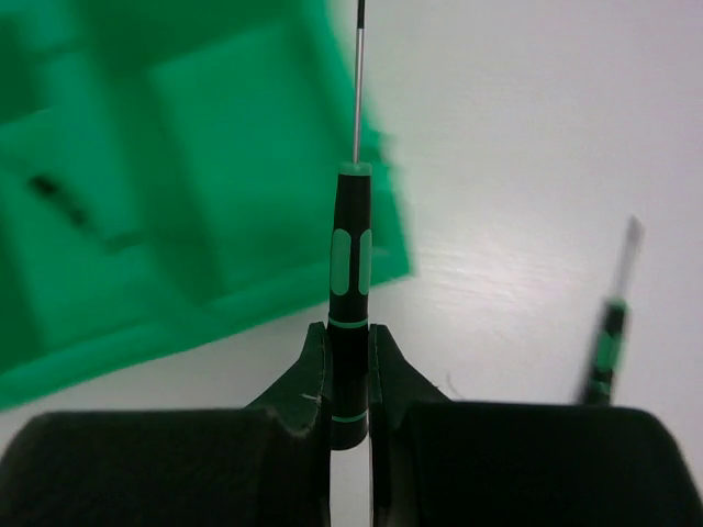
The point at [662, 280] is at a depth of 0.248 m.
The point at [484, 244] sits 0.252 m from the camera.
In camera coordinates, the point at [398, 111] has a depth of 0.251 m.
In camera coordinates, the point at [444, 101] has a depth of 0.250 m.
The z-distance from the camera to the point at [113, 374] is 0.262 m.
